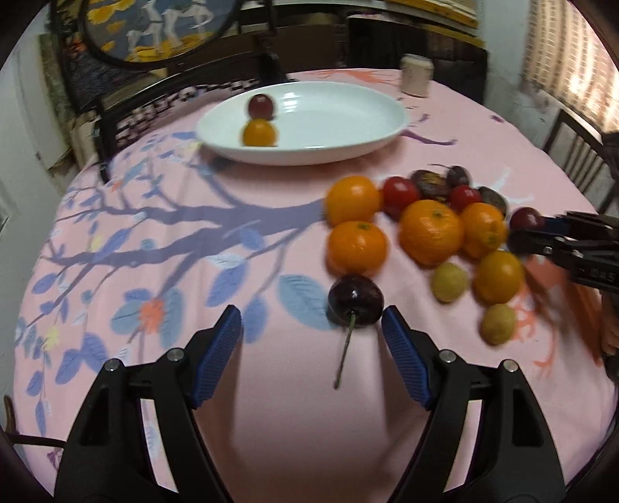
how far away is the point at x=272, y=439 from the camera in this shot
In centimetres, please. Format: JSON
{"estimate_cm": 8.9}
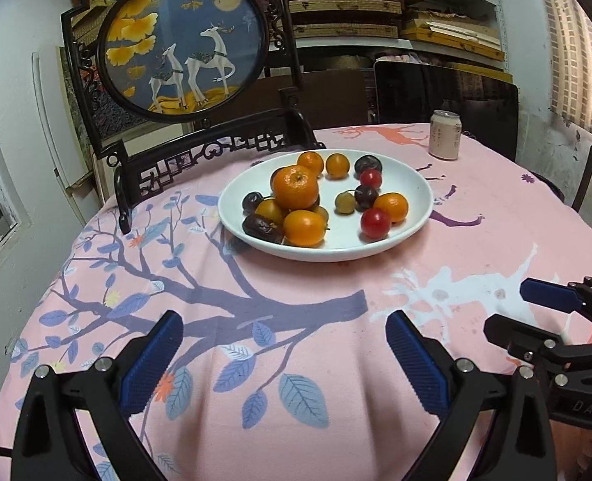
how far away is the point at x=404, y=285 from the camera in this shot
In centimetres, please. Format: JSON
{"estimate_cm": 20.3}
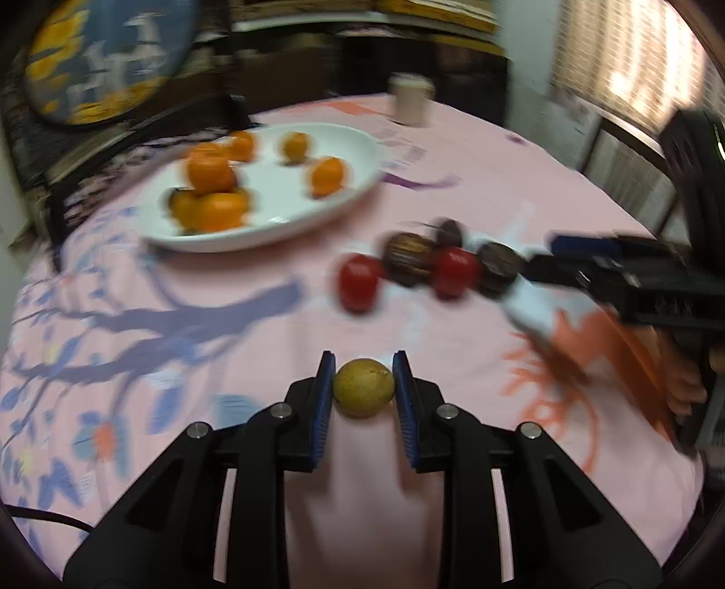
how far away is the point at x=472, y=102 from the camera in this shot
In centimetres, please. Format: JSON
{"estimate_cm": 143.0}
